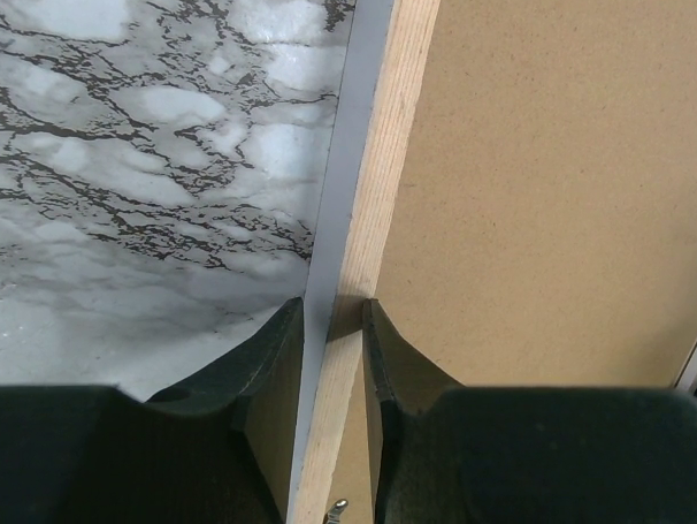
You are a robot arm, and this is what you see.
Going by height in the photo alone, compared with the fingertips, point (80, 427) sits lower.
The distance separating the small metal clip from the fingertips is 0.11 m.
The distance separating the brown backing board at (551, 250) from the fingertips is 0.12 m.
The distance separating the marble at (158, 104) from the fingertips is 0.08 m.
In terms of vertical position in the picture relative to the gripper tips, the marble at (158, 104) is further up.
